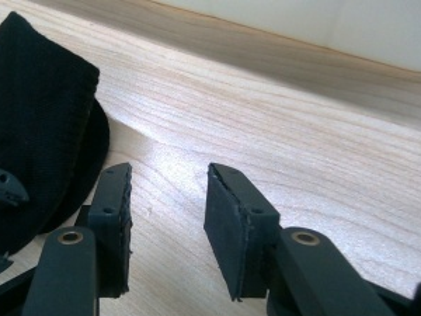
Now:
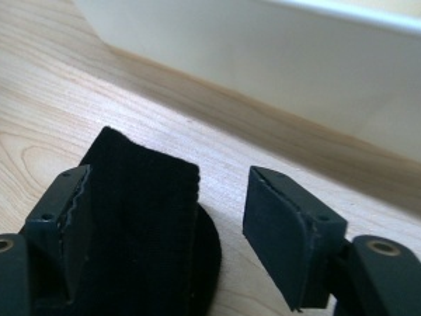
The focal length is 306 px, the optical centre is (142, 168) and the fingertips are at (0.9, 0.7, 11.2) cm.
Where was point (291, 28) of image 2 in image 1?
out of view
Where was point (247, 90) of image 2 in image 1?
out of view
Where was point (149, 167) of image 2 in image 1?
[47, 58]
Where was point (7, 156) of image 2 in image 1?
out of view
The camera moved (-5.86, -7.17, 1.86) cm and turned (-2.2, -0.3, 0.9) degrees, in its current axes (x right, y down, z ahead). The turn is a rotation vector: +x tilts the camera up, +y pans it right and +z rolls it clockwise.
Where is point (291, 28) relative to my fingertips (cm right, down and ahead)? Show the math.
Same point in image 1: out of view, so can't triangulate
Estimated depth ≈ 9.5 cm
Right of the camera = (x − centre x) × depth ÷ focal length = (291 − 142) × 9.5 ÷ 306 = 4.6 cm
Down from the camera = (y − centre y) × depth ÷ focal length = (28 − 168) × 9.5 ÷ 306 = -4.3 cm
From the fingertips = (right, down, depth) − fingertips = (4.6, -4.3, 9.5) − (0.9, 0.7, 11.2) = (3.7, -5.0, -1.7) cm
Between the fingers? no
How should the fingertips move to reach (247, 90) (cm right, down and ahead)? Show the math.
Same point in image 1: out of view, so can't triangulate
Estimated depth ≈ 15.2 cm
Right of the camera = (x − centre x) × depth ÷ focal length = (247 − 142) × 15.2 ÷ 306 = 5.2 cm
Down from the camera = (y − centre y) × depth ÷ focal length = (90 − 168) × 15.2 ÷ 306 = -3.9 cm
From the fingertips = (right, down, depth) − fingertips = (5.2, -3.9, 15.2) − (0.9, 0.7, 11.2) = (4.3, -4.6, 4.0) cm
Between the fingers? no
